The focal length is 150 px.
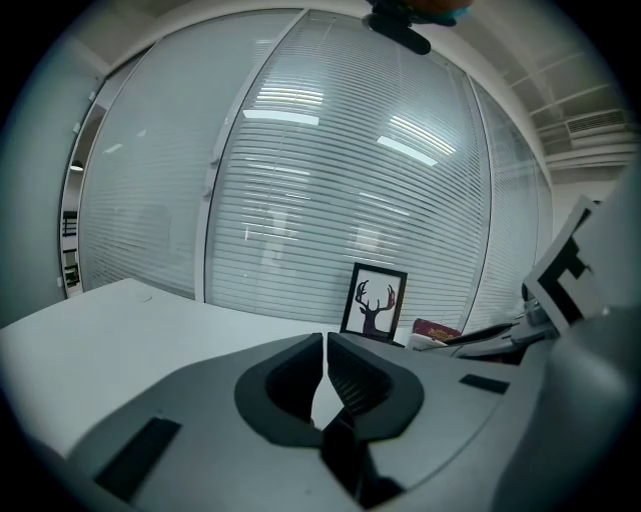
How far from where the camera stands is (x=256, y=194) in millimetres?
386

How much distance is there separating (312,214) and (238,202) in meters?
0.215

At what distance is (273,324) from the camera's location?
1.289 ft

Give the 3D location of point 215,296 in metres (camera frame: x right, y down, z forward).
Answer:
(-0.340, 0.125, 0.415)

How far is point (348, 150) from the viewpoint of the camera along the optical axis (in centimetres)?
39.3

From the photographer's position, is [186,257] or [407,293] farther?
[407,293]

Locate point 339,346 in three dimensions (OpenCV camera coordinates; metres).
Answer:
(0.010, 0.057, 0.087)

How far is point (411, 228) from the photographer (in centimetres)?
45.4

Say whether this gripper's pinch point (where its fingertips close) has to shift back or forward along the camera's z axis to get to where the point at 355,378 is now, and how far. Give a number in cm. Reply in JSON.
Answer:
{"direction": "back", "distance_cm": 4.1}

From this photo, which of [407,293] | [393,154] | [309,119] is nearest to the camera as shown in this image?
[309,119]

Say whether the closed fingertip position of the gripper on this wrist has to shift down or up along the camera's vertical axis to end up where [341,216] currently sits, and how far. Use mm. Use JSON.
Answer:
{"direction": "up", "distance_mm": 172}

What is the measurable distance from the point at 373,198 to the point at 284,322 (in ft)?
1.478

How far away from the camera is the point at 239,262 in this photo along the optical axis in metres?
0.410

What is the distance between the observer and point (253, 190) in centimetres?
38.3

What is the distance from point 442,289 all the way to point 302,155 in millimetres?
697

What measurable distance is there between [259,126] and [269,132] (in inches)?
1.62

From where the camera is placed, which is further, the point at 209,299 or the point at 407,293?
the point at 407,293

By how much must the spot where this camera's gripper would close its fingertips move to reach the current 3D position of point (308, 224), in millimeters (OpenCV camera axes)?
(-47, -146, 307)

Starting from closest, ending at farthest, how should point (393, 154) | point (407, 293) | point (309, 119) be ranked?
point (309, 119) → point (393, 154) → point (407, 293)

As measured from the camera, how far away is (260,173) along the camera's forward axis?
377mm

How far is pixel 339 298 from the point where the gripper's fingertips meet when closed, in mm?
361

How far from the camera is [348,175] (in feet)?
1.332

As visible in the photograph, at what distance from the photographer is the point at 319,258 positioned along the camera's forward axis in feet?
1.429

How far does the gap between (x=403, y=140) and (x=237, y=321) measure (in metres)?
0.767

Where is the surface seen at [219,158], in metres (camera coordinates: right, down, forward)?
(-0.296, -0.286, 0.339)

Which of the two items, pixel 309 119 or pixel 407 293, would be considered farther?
pixel 407 293

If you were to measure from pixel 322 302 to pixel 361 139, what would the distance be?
52.5 centimetres
